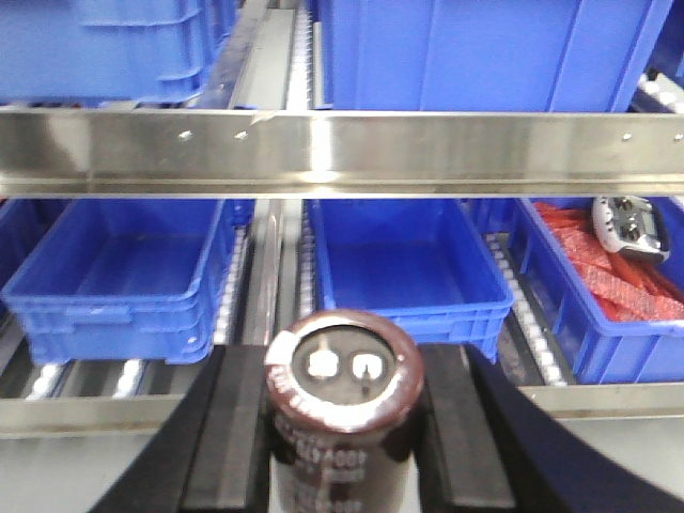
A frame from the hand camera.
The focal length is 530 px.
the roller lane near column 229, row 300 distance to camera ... 43.3 in.
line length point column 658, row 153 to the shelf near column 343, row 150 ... 13.8 in.
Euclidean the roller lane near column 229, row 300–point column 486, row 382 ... 40.9 in.
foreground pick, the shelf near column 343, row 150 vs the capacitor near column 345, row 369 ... The capacitor.
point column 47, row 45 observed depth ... 21.6 in.
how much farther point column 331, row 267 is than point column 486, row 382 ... 43.8 in.
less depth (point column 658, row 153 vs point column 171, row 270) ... Point column 658, row 153.
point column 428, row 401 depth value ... 3.8 in.
